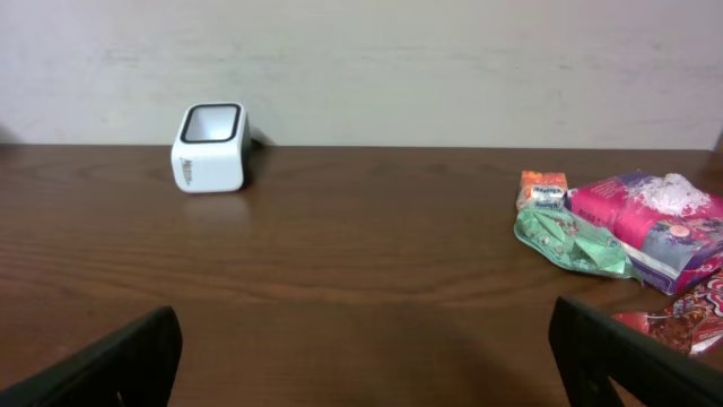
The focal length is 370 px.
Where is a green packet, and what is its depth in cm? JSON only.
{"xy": [581, 247], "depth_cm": 32.4}
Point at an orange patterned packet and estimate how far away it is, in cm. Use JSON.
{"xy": [543, 185], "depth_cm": 43.5}
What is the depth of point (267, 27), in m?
0.535
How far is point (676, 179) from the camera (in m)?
0.363
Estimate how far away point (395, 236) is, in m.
0.407
